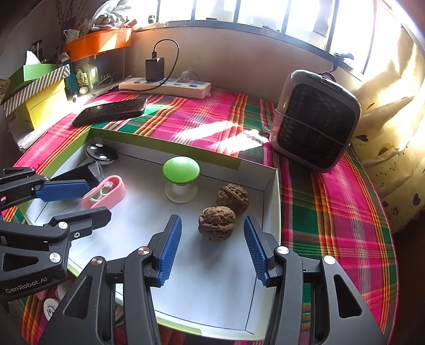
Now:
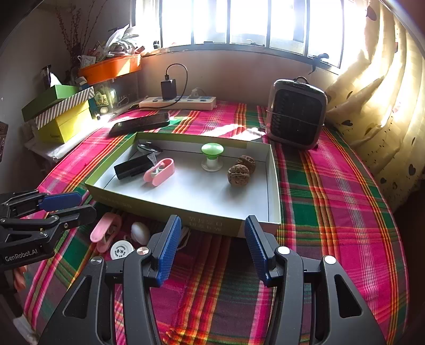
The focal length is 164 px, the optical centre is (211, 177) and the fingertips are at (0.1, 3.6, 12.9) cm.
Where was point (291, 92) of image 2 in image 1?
[316, 90]
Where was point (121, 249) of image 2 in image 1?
[51, 309]
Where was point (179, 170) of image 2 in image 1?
[133, 193]
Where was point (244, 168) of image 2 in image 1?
[227, 215]
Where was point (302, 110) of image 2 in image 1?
[327, 119]
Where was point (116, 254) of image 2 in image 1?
[48, 313]
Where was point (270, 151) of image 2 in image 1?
[275, 179]
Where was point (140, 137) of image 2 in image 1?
[96, 134]
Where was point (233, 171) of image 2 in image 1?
[207, 220]
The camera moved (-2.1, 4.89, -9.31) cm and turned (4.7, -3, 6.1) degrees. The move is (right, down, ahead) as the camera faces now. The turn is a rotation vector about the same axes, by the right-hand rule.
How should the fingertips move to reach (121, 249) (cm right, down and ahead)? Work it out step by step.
In image 1: (51, 309)
Lens distortion: too large to triangulate
Estimated depth: about 13.4 cm
Right of the camera: about -8.9 cm
Down from the camera: about 7.1 cm
Offset = (right, down, depth) - fingertips = (-8.9, 7.1, 13.4) - (0.1, 3.6, 12.9) = (-9.0, 3.5, 0.5) cm
Between the fingers? no
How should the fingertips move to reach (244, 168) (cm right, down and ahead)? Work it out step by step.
In image 1: (227, 215)
Lens distortion: small
With the camera's turn undone = (227, 215) rotated by (-4.7, 3, -6.1) degrees = (241, 227)
Shift in y = 227 - 168 = 59 px
Pixels from centre = 227 - 177 = 50 px
Depth = (focal length * move down - pixels from centre * move ahead) / shift = (164 * 4.89 - 50 * (-9.31)) / 59 = (801.96 - (-465.5)) / 59 = 1267.46 / 59 = 21.5 cm
Right of the camera = (x - centre x) * depth / focal length = (244 - 211) * 21.5 / 164 = 4.3 cm
Down from the camera = (y - centre y) * depth / focal length = (168 - 177) * 21.5 / 164 = -1.2 cm
Offset = (right, down, depth) - fingertips = (4.3, -1.2, 21.5) - (0.1, 3.6, 12.9) = (4.2, -4.8, 8.6) cm
Between the fingers? no
